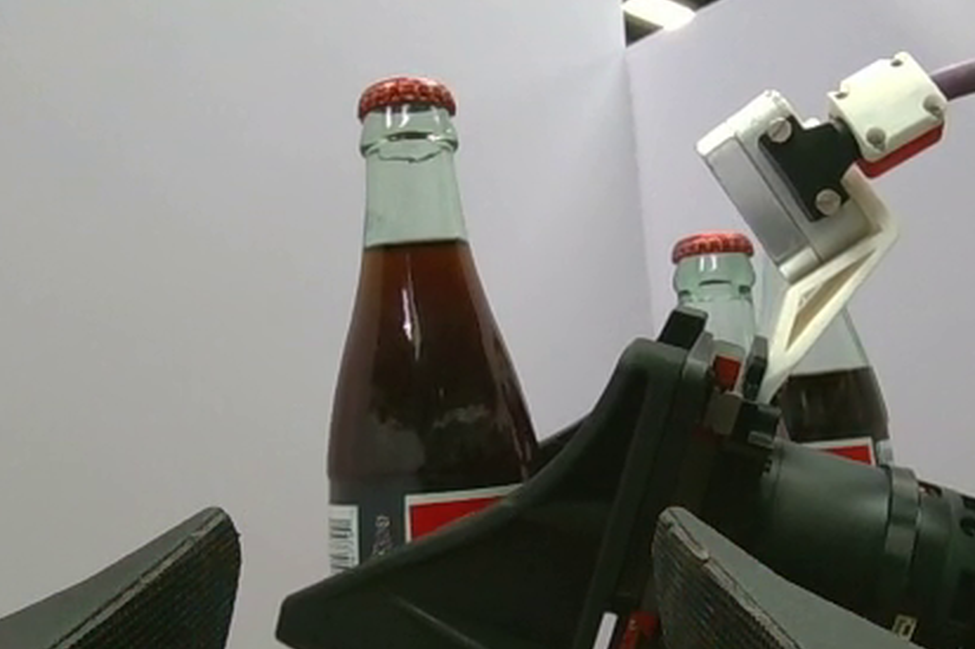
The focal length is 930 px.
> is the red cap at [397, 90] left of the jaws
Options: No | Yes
Yes
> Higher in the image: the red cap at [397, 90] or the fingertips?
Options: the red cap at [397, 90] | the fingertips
the red cap at [397, 90]
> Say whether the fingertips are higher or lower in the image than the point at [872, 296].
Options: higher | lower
lower
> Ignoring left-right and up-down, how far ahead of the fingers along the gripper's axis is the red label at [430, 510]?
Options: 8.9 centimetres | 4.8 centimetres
4.8 centimetres
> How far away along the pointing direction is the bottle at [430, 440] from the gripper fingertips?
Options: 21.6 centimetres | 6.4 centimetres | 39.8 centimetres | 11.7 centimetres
6.4 centimetres
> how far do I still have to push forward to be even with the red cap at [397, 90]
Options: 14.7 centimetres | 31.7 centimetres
14.7 centimetres
